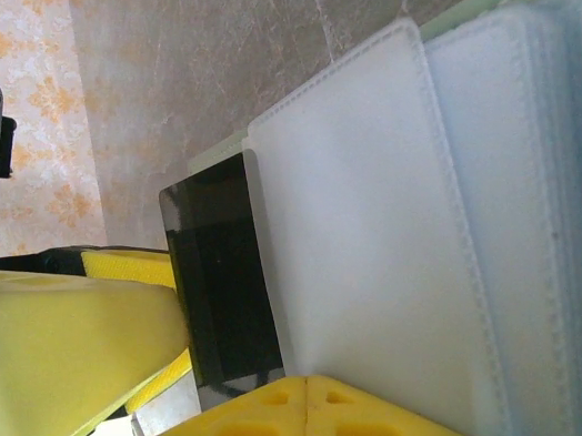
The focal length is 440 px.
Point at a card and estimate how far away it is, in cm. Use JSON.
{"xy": [222, 273], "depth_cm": 11.5}
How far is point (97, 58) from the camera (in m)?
0.380
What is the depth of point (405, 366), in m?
0.072
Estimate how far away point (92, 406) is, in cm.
8.3
